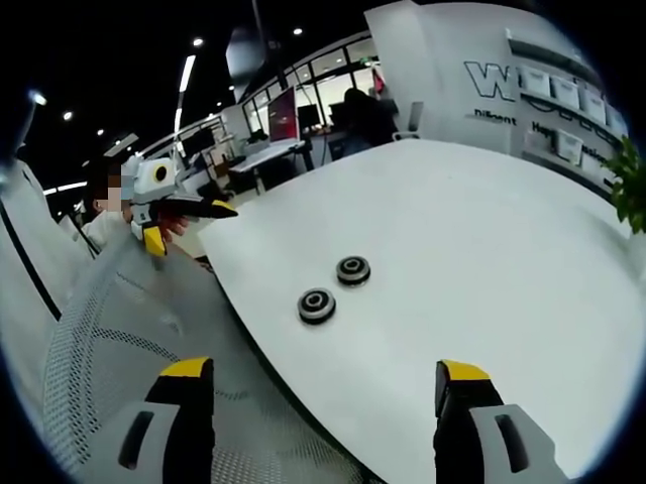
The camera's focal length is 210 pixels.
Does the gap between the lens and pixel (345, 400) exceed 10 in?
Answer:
no
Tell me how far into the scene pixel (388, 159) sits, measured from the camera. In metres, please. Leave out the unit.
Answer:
0.67
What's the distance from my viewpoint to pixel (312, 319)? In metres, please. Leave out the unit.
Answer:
0.23
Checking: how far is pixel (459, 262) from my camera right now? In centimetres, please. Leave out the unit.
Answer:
25
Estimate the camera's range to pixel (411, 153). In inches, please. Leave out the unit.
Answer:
28
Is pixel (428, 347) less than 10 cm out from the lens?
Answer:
no
